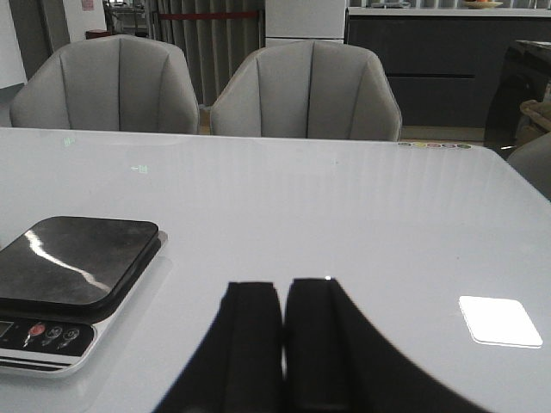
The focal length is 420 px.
Need the closer of the point at (168, 86) and the point at (497, 170) to the camera. The point at (497, 170), by the look of it.
Is the point at (100, 316) more remote from the camera than the point at (271, 92)? Yes or no? no
what depth is the point at (202, 212) at
In mm, please. Approximately 571 millimetres.
Depth estimate for the point at (59, 291), please. In mm, please. I'd say 360 millimetres.
